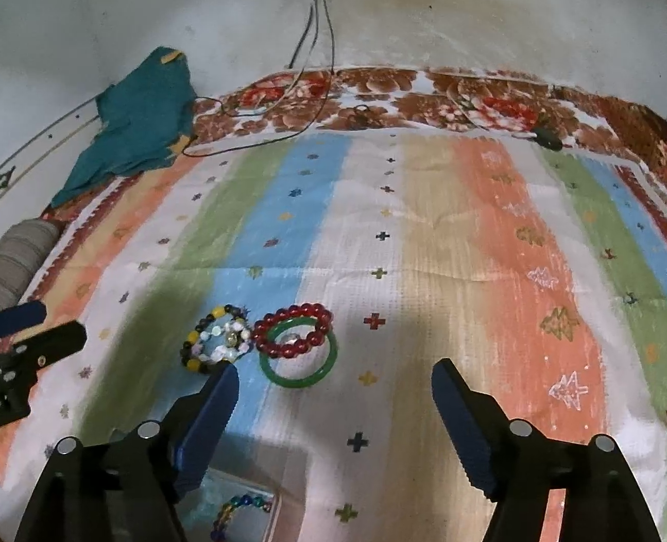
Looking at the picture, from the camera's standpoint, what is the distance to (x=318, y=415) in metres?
0.236

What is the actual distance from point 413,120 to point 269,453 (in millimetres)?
671

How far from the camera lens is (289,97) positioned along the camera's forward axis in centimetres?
80.5

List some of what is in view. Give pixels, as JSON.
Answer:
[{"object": "red beaded bracelet", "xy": [293, 333]}]

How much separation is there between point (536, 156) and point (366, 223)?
1.309ft

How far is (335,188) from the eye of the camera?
468mm

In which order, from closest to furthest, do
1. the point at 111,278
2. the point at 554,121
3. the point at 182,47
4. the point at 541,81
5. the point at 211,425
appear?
the point at 211,425 < the point at 111,278 < the point at 554,121 < the point at 541,81 < the point at 182,47

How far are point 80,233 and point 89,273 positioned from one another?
208 mm

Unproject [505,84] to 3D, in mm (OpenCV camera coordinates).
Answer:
(455, -511, 653)

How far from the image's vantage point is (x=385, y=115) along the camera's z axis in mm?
660

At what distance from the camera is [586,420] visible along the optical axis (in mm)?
185

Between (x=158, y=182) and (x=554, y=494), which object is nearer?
(x=554, y=494)

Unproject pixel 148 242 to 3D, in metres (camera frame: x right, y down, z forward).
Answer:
(-0.297, -0.049, 0.446)

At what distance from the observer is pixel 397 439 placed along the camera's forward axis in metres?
0.211

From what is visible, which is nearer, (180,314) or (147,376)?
(147,376)

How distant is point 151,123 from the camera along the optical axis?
2.366ft

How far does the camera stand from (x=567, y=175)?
17.44 inches

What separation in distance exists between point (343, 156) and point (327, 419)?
451 millimetres
